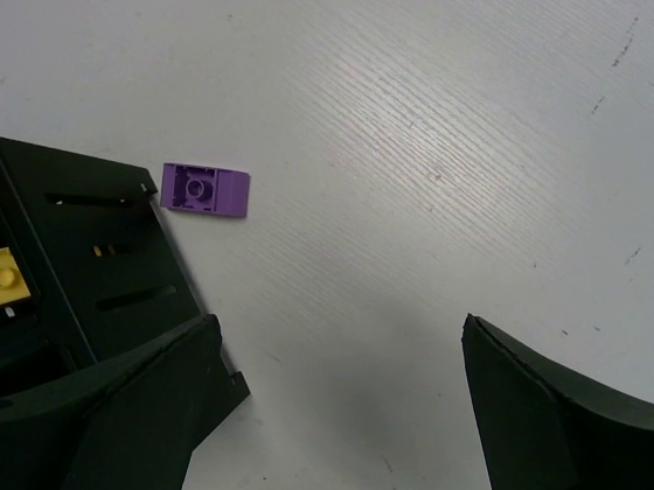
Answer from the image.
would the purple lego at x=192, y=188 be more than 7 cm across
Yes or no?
no
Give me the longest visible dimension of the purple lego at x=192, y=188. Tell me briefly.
Roughly 6.0 cm at its longest.
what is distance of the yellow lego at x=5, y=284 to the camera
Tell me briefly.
26.2 cm, roughly.
